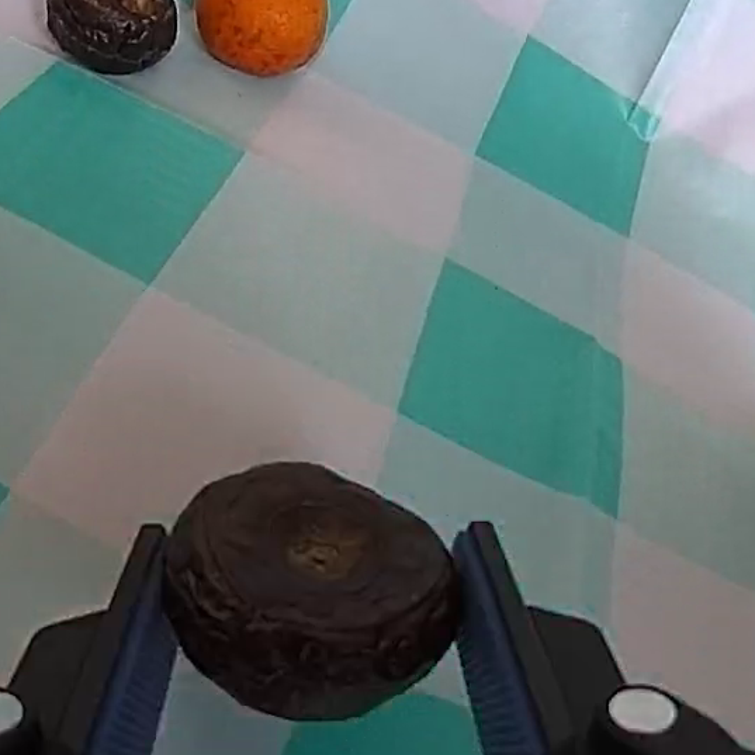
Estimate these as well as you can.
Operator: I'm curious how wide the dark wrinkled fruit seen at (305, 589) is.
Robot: 3.8 centimetres
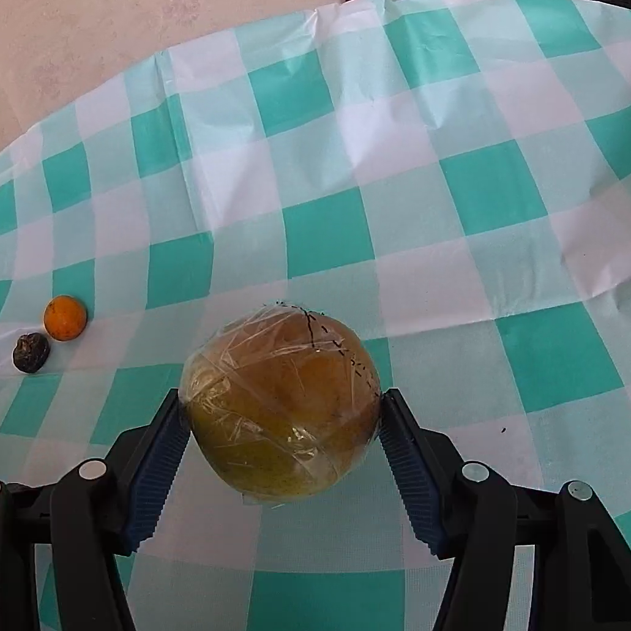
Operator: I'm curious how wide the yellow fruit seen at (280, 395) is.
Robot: 6.0 centimetres
